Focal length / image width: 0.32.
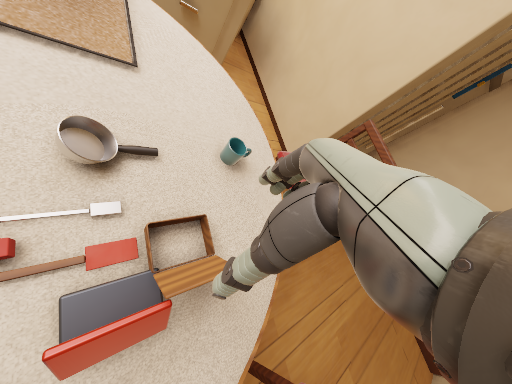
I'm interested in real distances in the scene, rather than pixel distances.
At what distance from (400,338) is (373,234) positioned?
10.088ft

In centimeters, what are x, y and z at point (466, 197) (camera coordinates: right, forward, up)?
(6.9, 5.9, -0.2)

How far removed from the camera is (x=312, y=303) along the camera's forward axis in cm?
153.2

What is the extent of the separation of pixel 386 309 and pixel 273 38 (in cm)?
273.1

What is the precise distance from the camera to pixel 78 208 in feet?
1.14

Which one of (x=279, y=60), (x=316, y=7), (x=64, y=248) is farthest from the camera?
(x=279, y=60)

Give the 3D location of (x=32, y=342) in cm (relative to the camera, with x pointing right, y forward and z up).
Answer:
(-32.9, 26.5, -22.2)

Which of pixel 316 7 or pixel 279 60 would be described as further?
pixel 279 60

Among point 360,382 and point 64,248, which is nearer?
point 64,248

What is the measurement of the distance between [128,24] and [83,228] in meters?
0.64

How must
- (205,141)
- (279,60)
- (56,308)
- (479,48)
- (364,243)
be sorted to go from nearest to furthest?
(364,243) → (56,308) → (205,141) → (479,48) → (279,60)

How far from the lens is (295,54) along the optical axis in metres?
1.87

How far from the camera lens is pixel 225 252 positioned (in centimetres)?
48.3

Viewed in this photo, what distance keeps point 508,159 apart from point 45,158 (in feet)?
10.04

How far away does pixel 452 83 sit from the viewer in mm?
1365

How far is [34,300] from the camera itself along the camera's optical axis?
0.917 ft

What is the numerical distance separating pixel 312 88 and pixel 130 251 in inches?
76.87

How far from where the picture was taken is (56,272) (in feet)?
0.99

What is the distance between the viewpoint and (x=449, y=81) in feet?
4.35

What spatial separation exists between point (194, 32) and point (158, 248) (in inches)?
76.81

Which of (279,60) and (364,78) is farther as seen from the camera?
(279,60)

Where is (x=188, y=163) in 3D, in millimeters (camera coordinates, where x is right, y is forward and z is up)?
(-195, 519, 82)

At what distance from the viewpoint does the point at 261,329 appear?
0.47m
